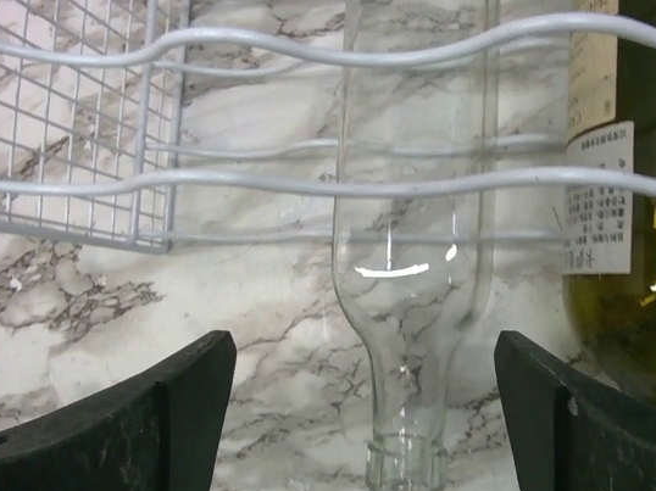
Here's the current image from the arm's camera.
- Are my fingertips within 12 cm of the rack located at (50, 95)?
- Nope.
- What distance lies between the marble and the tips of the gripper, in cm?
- 24.0 cm, roughly.
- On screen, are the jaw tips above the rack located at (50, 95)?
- Nope.
